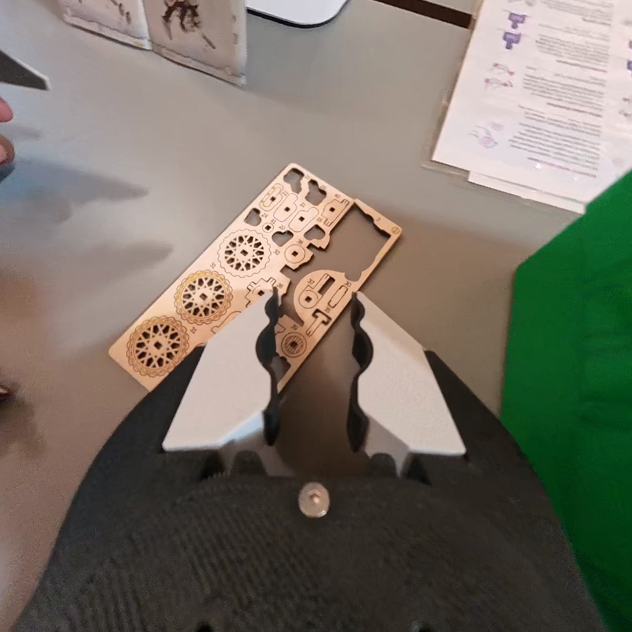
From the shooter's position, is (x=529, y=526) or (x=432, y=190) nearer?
(x=529, y=526)

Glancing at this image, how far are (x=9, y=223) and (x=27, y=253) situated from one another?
0.095ft

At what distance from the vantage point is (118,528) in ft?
0.161

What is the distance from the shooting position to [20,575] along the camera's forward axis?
12.1 centimetres

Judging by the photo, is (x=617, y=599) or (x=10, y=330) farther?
(x=10, y=330)

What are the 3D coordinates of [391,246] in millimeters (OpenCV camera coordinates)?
(47, -44, 166)

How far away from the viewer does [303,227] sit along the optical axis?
0.172 metres

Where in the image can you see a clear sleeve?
(533, 85)

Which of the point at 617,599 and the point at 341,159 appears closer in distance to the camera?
the point at 617,599

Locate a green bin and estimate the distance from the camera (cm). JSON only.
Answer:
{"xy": [574, 376], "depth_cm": 9.9}

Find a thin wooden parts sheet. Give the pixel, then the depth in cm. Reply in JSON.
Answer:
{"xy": [267, 270], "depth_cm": 16.3}

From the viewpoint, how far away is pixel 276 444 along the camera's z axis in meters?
0.137

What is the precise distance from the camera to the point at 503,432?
6.6 cm

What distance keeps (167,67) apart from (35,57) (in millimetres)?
111

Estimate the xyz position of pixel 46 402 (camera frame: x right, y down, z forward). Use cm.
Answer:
(-14.5, 4.7, 14.3)

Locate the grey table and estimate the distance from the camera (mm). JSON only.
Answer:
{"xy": [137, 171], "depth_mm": 186}

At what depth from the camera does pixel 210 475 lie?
0.061 m

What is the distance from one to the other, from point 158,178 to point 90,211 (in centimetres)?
4.9

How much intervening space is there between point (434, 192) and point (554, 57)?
0.568ft

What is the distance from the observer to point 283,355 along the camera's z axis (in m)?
0.148

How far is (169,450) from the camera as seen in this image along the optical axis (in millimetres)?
62
